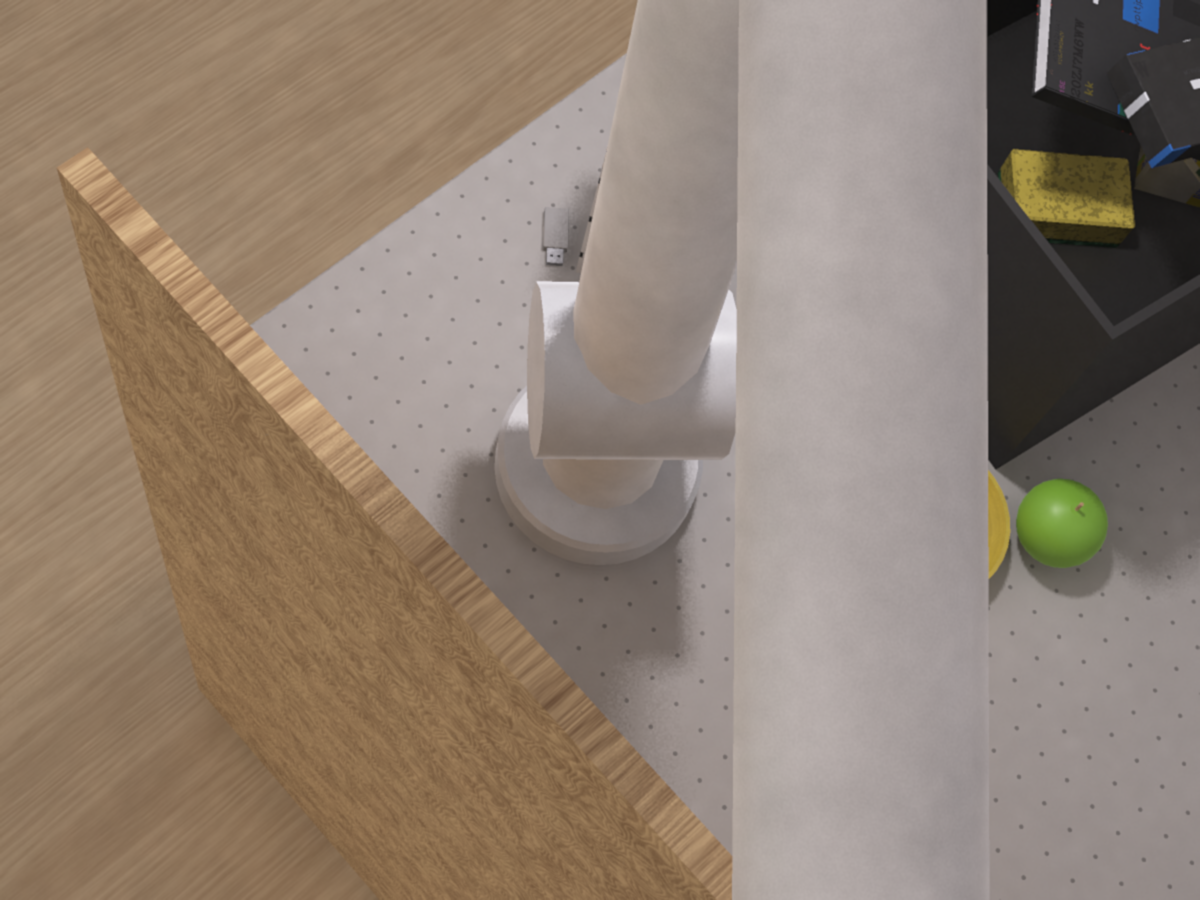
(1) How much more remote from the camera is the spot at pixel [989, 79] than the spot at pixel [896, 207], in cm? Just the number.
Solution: 88
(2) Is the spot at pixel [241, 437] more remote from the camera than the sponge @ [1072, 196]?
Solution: nope
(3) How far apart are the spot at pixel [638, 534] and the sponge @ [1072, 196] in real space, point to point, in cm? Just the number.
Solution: 43
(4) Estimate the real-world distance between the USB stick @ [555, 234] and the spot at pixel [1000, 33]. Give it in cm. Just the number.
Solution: 41
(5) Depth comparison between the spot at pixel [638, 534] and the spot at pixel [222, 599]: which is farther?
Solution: spot at pixel [222, 599]
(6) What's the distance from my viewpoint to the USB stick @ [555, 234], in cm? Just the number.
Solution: 136
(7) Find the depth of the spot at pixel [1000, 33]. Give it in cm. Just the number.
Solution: 148
